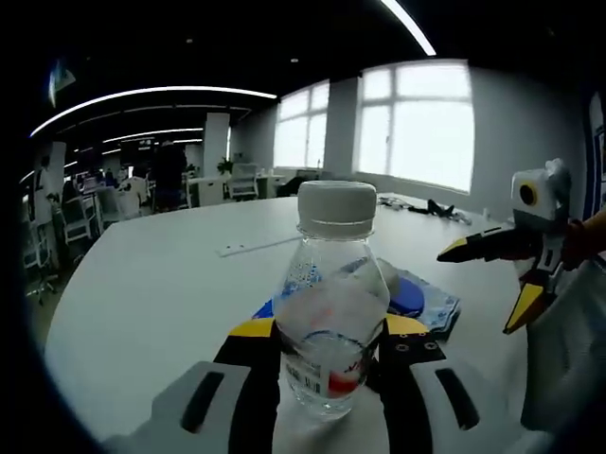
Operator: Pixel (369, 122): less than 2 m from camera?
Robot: No
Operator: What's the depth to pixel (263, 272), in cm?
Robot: 35.4 cm
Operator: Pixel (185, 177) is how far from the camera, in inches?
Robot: 82.6 in
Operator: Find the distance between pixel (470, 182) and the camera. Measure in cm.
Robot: 177.0 cm
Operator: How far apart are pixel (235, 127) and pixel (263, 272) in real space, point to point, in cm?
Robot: 702.4 cm
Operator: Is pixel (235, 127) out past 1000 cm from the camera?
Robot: No
